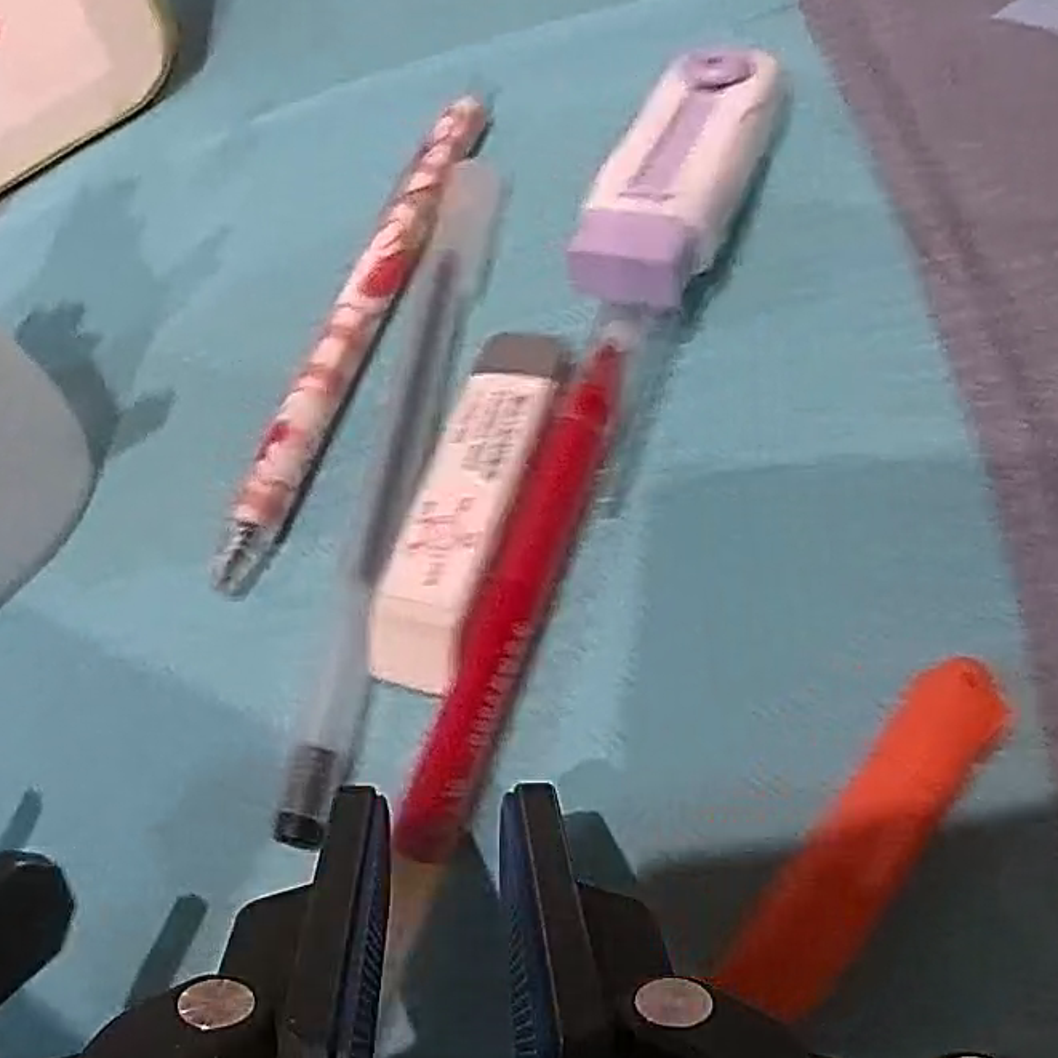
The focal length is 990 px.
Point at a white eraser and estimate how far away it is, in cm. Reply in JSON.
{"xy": [468, 508], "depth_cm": 15.6}
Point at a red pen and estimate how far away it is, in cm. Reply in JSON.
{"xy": [516, 572], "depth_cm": 15.1}
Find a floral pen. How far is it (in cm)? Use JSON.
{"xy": [356, 332], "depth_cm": 19.1}
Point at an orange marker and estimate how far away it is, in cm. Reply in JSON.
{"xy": [876, 828], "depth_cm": 11.1}
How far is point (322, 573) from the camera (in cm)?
17.4
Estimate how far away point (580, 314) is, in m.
0.181
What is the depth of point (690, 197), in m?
0.162
